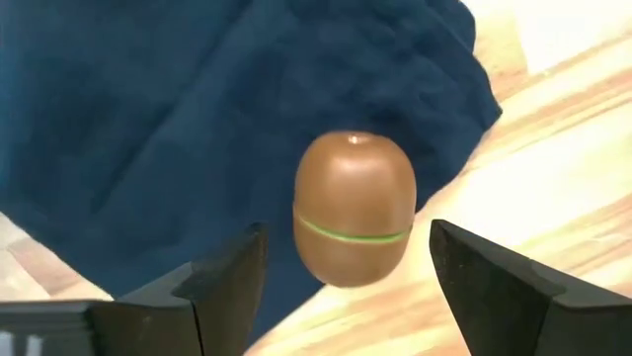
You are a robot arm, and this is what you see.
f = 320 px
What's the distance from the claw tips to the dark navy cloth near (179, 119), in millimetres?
94 mm

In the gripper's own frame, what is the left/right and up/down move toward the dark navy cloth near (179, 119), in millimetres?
75 mm left, 30 mm up

